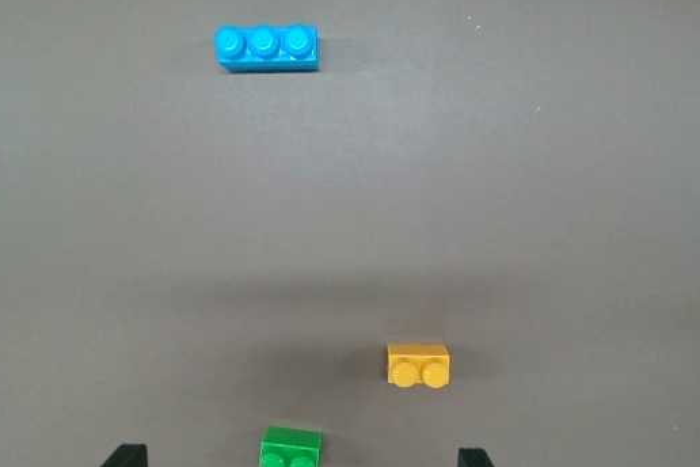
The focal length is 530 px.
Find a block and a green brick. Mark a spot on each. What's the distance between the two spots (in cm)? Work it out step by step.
Block: pixel (244, 49), depth ~ 49.1 cm
Green brick: pixel (289, 450), depth ~ 55.7 cm
Difference in the image plane ~ 40.0 cm
Depth difference = 55.7 - 49.1 = 6.6 cm
Straight-line distance = sqrt(difference in the image plane**2 + depth difference**2) = sqrt(40.0**2 + 6.6**2) = 40.5 cm
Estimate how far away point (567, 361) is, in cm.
57.4
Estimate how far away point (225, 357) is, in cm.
58.5
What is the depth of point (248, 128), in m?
0.542
